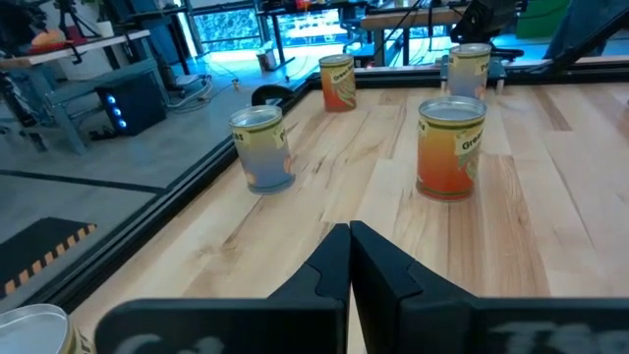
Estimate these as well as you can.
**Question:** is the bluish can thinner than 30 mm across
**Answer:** No

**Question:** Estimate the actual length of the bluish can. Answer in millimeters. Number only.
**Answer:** 113

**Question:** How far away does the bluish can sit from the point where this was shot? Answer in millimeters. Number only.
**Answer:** 387

